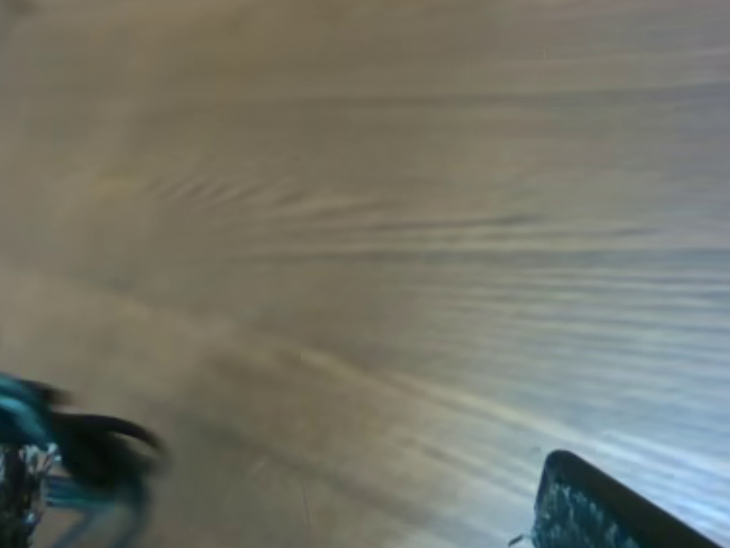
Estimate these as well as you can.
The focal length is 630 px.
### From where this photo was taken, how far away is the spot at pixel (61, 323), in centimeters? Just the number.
58.7

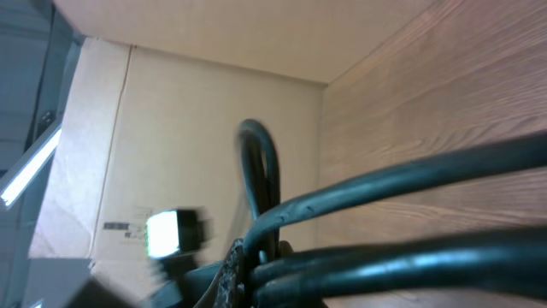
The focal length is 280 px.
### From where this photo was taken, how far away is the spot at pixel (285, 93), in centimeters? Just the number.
98.1

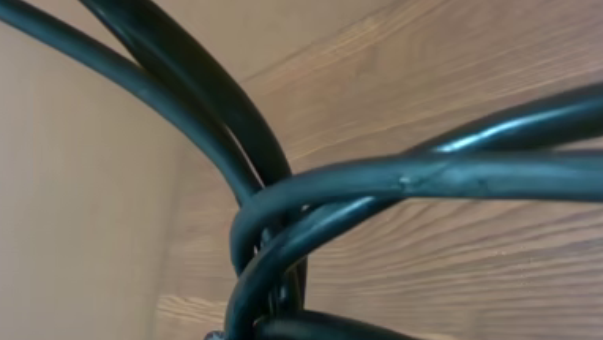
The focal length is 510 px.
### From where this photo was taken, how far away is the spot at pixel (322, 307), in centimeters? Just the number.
57.4

